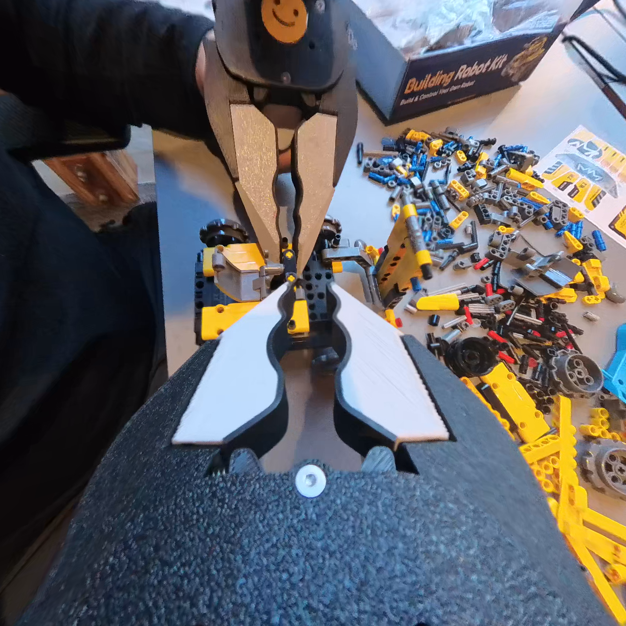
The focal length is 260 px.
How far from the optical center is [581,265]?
0.836 feet

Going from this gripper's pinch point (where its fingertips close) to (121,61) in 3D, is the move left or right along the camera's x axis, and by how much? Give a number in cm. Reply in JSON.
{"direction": "left", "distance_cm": 16.3}

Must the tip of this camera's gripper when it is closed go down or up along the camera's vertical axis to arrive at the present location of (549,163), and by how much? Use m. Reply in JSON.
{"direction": "up", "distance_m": 0.160}

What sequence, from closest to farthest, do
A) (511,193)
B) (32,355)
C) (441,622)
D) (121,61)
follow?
(441,622) < (32,355) < (121,61) < (511,193)

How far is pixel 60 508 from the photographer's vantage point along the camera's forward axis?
0.22 metres

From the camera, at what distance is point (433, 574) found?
0.04 metres

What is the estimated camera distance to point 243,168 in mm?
159

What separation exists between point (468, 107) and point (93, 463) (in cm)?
55.7

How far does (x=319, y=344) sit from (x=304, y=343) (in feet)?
0.04

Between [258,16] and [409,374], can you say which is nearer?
[409,374]

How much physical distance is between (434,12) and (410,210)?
34.4cm

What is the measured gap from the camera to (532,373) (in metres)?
0.22

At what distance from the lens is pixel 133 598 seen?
0.04m

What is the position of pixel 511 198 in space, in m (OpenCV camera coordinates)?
(0.207, -0.120, 0.275)

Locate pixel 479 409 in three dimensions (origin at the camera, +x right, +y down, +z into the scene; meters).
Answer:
(0.045, 0.026, 0.071)

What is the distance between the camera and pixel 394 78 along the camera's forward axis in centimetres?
26.8

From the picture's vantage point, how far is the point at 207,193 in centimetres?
26.1

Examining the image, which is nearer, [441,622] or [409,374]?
[441,622]

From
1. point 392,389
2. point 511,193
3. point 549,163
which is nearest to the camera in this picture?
point 392,389

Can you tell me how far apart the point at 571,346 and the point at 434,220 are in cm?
16.3

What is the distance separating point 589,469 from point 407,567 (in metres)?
0.25

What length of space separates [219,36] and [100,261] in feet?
0.71

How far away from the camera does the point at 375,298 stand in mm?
204

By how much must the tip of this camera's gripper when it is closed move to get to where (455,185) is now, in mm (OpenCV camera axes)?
(149, -119, 121)

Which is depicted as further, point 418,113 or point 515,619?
point 418,113

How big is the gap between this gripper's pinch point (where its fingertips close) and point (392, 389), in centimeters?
8.8

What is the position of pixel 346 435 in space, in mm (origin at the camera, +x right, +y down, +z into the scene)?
(9, 35, 75)
